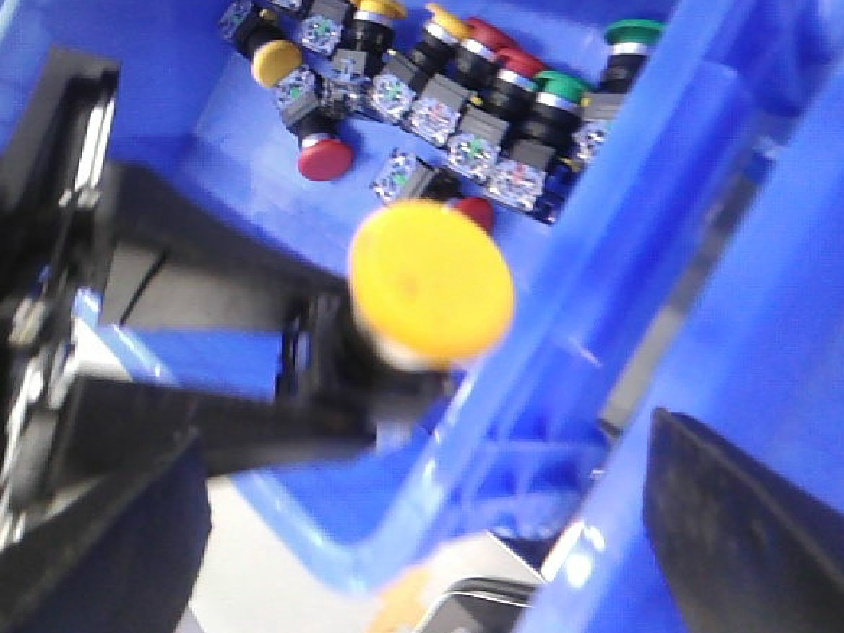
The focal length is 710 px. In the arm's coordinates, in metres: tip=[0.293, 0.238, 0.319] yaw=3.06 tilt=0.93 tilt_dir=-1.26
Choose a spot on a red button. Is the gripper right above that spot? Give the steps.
Red button: pixel (327, 159)
Spot straight below the gripper: (586, 536)
Gap right in the image ≈ -0.173 m
Gap up in the image ≈ 0.268 m
Image right, in the arm's axes = (cos(yaw), sin(yaw)) = (cos(3.06), sin(3.06)) = (-0.997, 0.082)
Image up, in the arm's axes = (-sin(yaw), cos(yaw)) = (-0.082, -0.997)
Move = gap right · image right + gap up · image up = -0.173 · (-0.997, 0.082) + 0.268 · (-0.082, -0.997) = (0.151, -0.281) m
New position = tip + move = (0.293, 0.238) + (0.151, -0.281) = (0.444, -0.043) m
Length of the move = √(0.151² + (-0.281)²) = 0.319 m
Lined up (within 0.02 m)? 0.319 ≥ 0.02, so no
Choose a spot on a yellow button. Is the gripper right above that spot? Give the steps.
Yellow button: pixel (431, 281)
Spot straight below the gripper: (586, 536)
Gap right in the image ≈ -0.001 m
Gap up in the image ≈ 0.040 m
Image right, in the arm's axes = (cos(yaw), sin(yaw)) = (cos(3.06), sin(3.06)) = (-0.997, 0.082)
Image up, in the arm's axes = (-sin(yaw), cos(yaw)) = (-0.082, -0.997)
Move = gap right · image right + gap up · image up = -0.001 · (-0.997, 0.082) + 0.040 · (-0.082, -0.997) = (-0.002, -0.040) m
New position = tip + move = (0.293, 0.238) + (-0.002, -0.040) = (0.291, 0.198) m
Length of the move = √((-0.002)² + (-0.040)²) = 0.040 m
Lined up (within 0.02 m)? 0.040 ≥ 0.02, so no
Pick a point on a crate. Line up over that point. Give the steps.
Crate: pixel (760, 20)
Spot straight below the gripper: (586, 536)
Gap right in the image ≈ 0.080 m
Gap up in the image ≈ 0.169 m
Image right, in the arm's axes = (cos(yaw), sin(yaw)) = (cos(3.06), sin(3.06)) = (-0.997, 0.082)
Image up, in the arm's axes = (-sin(yaw), cos(yaw)) = (-0.082, -0.997)
Move = gap right · image right + gap up · image up = 0.080 · (-0.997, 0.082) + 0.169 · (-0.082, -0.997) = (-0.094, -0.162) m
New position = tip + move = (0.293, 0.238) + (-0.094, -0.162) = (0.199, 0.076) m
Length of the move = √((-0.094)² + (-0.162)²) = 0.187 m
Lined up before the move (within 0.02 m)? 0.187 ≥ 0.02, so no
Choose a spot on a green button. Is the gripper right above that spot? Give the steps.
Green button: pixel (645, 32)
Spot straight below the gripper: (586, 536)
Gap right in the image ≈ 0.039 m
Gap up in the image ≈ 0.251 m
Image right, in the arm's axes = (cos(yaw), sin(yaw)) = (cos(3.06), sin(3.06)) = (-0.997, 0.082)
Image up, in the arm's axes = (-sin(yaw), cos(yaw)) = (-0.082, -0.997)
Move = gap right · image right + gap up · image up = 0.039 · (-0.997, 0.082) + 0.251 · (-0.082, -0.997) = (-0.059, -0.247) m
New position = tip + move = (0.293, 0.238) + (-0.059, -0.247) = (0.234, -0.009) m
Length of the move = √((-0.059)² + (-0.247)²) = 0.254 m
Lined up (within 0.02 m)? 0.254 ≥ 0.02, so no
